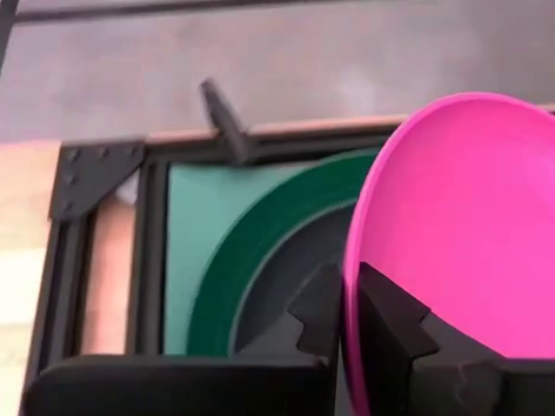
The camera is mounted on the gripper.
Work out how far the spot at pixel (64, 227) is from the camera's viewpoint.
Around 29.1 cm.
How far does the spot at pixel (238, 289) lie from the point of view of this shot?
Roughly 25.4 cm.
whats closer to the camera the spot at pixel (269, 310) or the spot at pixel (227, 135)
The spot at pixel (269, 310) sits closer.
